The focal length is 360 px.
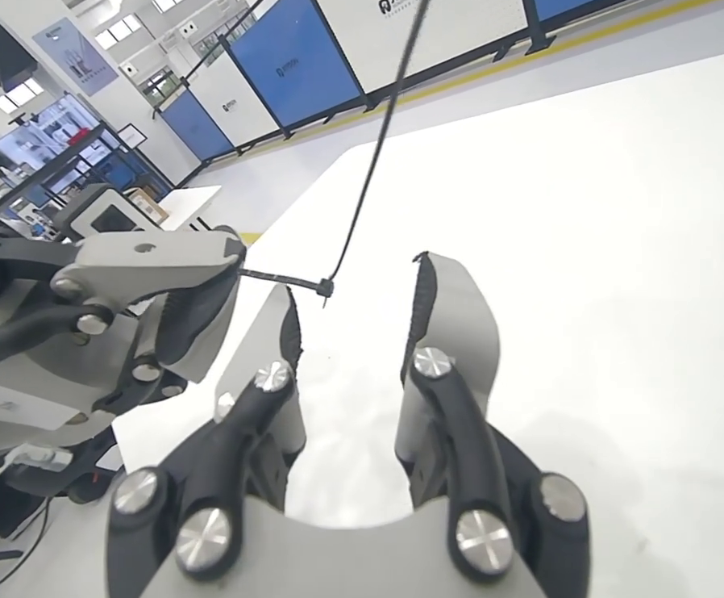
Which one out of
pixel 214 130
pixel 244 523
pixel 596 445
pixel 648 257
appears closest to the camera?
pixel 244 523

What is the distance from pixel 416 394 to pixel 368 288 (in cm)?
26.8

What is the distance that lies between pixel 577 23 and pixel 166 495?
2408 mm

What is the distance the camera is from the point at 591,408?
18.4 cm

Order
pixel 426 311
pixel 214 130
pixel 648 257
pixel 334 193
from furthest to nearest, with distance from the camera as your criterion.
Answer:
pixel 214 130 > pixel 334 193 > pixel 648 257 > pixel 426 311

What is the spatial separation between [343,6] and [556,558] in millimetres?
2929

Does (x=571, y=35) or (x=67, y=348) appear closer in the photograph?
(x=67, y=348)

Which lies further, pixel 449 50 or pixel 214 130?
pixel 214 130

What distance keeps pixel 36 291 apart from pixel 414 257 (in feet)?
0.883

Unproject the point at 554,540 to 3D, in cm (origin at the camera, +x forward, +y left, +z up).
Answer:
(6.0, -3.2, -4.0)

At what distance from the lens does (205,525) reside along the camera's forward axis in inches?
2.35

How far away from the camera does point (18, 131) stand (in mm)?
3438

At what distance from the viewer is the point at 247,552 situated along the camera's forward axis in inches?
2.32

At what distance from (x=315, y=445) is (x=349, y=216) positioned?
0.287 m

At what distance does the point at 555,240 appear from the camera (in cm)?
26.4

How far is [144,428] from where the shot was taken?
15.88 inches

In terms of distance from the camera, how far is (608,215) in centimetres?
25.1

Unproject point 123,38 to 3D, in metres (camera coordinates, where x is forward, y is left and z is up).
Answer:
(4.426, 2.911, 3.215)

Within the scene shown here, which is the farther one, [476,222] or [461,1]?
[461,1]

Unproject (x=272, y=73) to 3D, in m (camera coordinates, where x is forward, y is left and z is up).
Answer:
(3.031, 0.756, 1.947)

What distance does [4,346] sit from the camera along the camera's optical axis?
11.6 cm

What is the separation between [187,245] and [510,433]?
186 mm

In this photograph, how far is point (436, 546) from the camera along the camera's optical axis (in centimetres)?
5.8
